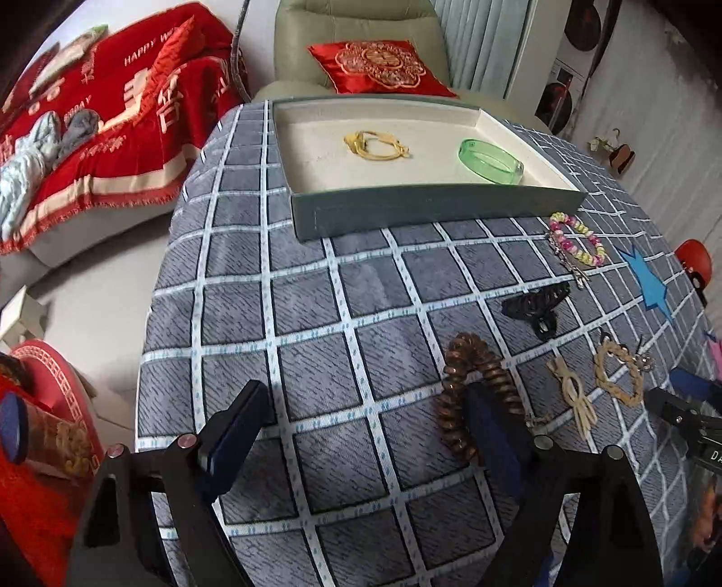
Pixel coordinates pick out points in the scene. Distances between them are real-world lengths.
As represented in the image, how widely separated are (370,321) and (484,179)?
19.6cm

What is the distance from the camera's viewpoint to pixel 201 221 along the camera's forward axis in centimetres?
16.4

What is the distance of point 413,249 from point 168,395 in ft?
0.525

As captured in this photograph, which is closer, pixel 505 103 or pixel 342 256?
pixel 342 256

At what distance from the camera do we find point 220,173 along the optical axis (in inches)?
7.70

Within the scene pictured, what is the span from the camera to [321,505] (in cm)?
9.4

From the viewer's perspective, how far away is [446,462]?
10.6 cm

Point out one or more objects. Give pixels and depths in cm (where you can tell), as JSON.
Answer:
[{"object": "gold bracelet", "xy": [377, 145]}, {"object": "tray", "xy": [519, 201], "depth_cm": 18.9}]

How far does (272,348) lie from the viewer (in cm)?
13.0

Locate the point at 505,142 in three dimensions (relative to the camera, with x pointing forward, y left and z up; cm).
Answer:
(29.0, -19.0, 22.3)

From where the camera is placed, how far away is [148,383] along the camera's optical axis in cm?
10.4

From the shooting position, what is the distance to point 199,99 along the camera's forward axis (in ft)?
1.583

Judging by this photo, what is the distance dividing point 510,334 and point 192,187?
0.884 ft

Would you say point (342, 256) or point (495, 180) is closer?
point (342, 256)

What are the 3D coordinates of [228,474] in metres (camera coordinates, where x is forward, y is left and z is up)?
(0.070, 0.043, -0.053)

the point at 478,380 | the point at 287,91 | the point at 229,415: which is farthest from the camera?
the point at 287,91

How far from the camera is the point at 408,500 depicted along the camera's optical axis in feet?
0.320

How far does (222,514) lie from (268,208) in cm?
19.0
